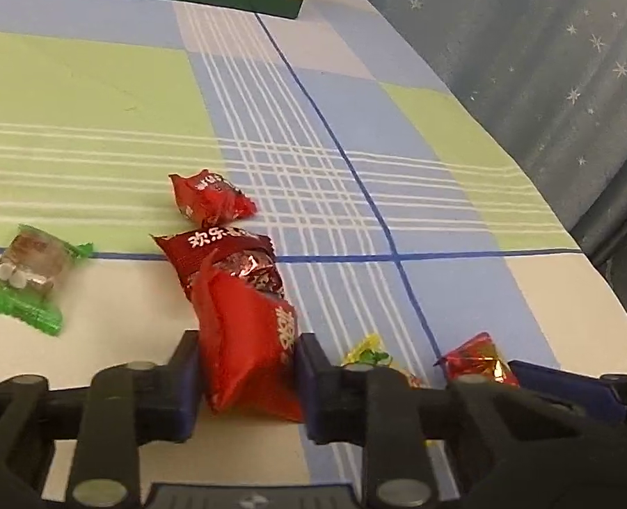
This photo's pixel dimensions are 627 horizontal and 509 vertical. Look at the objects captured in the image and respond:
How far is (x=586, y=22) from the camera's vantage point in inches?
31.40

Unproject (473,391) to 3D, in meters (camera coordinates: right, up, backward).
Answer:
(0.031, -0.026, -0.095)

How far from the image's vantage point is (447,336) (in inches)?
8.89

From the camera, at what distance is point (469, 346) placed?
0.639 ft

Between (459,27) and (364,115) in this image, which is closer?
(364,115)

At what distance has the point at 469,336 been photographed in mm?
231

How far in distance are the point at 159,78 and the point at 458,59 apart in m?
0.589

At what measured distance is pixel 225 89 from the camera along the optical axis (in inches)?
11.61

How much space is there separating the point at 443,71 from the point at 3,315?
28.86 inches

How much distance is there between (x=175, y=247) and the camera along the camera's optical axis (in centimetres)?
18.8

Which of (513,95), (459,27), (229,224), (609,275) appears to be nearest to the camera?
(229,224)

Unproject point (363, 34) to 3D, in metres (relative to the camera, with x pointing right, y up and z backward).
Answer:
(0.050, 0.204, -0.454)

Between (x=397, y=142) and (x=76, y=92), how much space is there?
0.196m

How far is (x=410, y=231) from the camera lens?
0.871 ft

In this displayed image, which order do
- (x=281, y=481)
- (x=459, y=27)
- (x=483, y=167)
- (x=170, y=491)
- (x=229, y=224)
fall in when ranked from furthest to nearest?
(x=459, y=27) → (x=483, y=167) → (x=229, y=224) → (x=281, y=481) → (x=170, y=491)

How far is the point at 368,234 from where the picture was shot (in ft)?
0.824

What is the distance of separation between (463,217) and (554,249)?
0.074 metres

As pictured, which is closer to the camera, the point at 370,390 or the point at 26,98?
the point at 370,390

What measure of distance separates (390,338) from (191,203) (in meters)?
0.098

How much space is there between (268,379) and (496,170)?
0.274 m

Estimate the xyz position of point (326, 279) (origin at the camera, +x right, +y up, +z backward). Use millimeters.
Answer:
(6, -10, -222)

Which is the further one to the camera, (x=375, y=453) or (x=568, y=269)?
(x=568, y=269)

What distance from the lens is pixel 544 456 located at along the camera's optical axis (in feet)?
0.222
